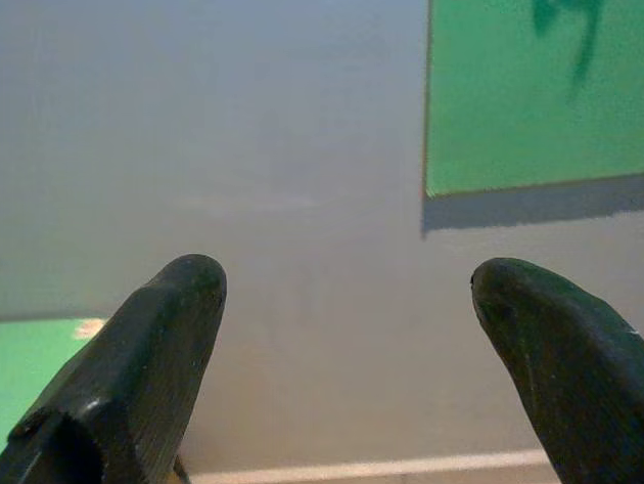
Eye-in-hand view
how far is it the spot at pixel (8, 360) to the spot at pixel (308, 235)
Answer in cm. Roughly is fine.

31cm

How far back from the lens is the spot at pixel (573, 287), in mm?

78mm

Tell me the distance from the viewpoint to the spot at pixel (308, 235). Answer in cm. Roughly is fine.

40cm

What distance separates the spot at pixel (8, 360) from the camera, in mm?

402mm

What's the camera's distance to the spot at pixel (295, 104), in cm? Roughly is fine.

31cm

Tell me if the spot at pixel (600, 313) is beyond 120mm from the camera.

nope

